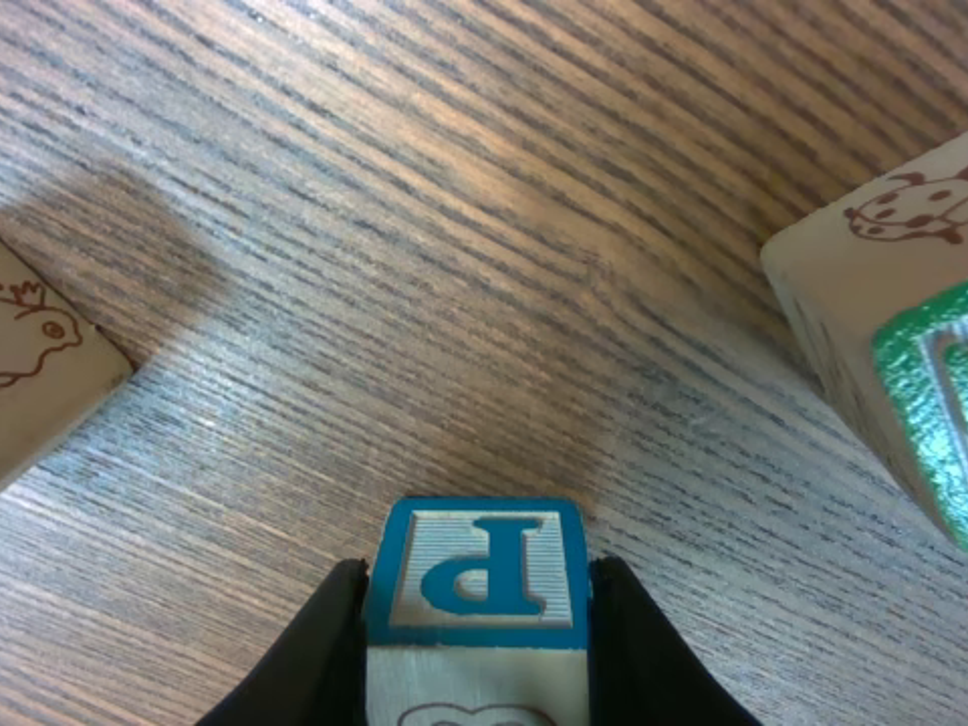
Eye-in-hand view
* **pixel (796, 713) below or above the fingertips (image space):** below
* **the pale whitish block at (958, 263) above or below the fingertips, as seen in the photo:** above
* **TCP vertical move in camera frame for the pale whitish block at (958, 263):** up
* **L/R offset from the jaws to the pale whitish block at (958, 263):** 1.7 in to the right
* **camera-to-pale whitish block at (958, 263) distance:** 2.3 in
